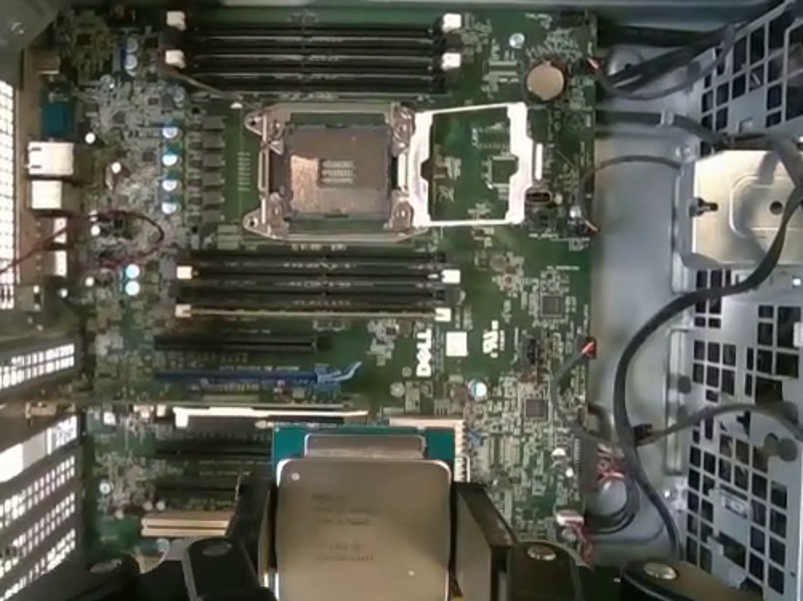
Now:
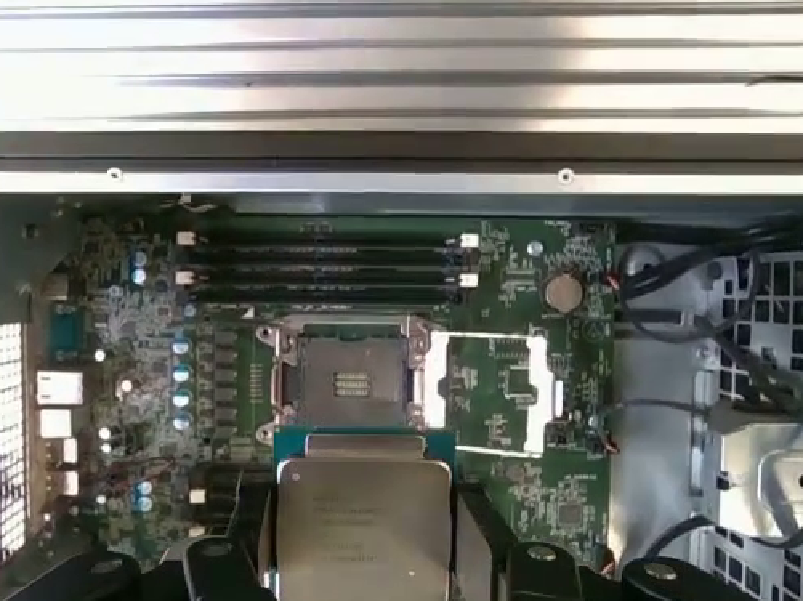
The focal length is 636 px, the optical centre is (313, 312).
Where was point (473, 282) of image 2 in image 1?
[455, 64]
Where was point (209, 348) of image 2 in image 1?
[197, 137]
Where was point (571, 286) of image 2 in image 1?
[552, 74]
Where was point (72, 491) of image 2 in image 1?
[61, 271]
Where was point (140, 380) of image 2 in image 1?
[129, 169]
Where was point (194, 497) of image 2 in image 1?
[181, 274]
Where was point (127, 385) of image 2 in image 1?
[117, 167]
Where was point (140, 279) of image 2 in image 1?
[131, 66]
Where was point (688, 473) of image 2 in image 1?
[668, 280]
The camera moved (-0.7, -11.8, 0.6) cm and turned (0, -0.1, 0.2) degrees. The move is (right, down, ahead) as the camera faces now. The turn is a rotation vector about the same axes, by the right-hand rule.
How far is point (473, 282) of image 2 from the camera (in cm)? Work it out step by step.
In image 1: (455, 64)
Lens distortion: small
With the camera's turn undone = (455, 64) rotated by (0, 0.1, -0.2) degrees = (455, 63)
Disparity in y = 63 - 282 = -219 px
Pixels from centre = 63 - 312 = -249 px
Depth = (focal length * move down - pixels from centre * move ahead) / disparity = (636 * (-11.8) - (-249) * 0.6) / (-219) = (-7504.8 - (-149.4)) / (-219) = -7355.4 / (-219) = 33.6 cm
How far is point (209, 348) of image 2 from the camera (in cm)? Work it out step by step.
In image 1: (197, 137)
Lens distortion: small
With the camera's turn undone = (197, 137) rotated by (0, 0.1, -0.2) degrees = (198, 137)
Disparity in y = 137 - 348 = -211 px
Pixels from centre = 137 - 312 = -175 px
Depth = (focal length * move down - pixels from centre * move ahead) / disparity = (636 * (-11.8) - (-175) * 0.6) / (-211) = (-7504.8 - (-105)) / (-211) = -7399.8 / (-211) = 35.1 cm
